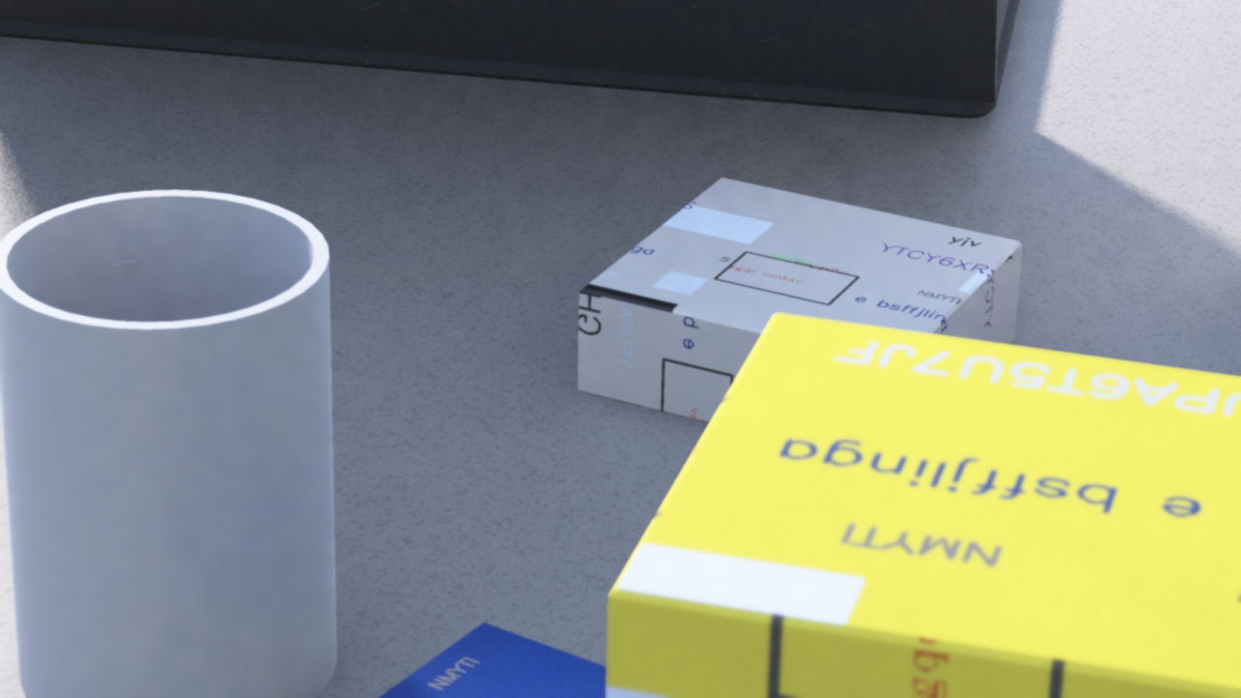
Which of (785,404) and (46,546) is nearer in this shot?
(785,404)

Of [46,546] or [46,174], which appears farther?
[46,174]

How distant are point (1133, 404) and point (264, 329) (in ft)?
1.007

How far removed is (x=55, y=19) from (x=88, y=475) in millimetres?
408

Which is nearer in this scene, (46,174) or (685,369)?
(685,369)

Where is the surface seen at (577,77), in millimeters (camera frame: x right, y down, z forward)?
(-13, -83, 1049)

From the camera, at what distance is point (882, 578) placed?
36.8cm

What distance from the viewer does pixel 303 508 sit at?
0.710 metres

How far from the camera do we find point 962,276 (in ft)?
2.830

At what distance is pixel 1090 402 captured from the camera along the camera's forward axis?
40.6cm

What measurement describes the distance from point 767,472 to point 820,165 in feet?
2.021

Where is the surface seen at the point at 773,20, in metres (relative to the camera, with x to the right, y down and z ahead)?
(0.045, -0.096, 1.013)

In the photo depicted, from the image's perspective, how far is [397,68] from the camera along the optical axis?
1.060 m

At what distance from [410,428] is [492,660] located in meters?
0.133

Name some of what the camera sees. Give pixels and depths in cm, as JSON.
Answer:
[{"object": "mug", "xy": [169, 448], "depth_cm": 68.5}]

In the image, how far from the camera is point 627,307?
0.847 metres

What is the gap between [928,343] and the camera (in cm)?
42.0

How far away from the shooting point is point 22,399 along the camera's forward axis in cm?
69.3
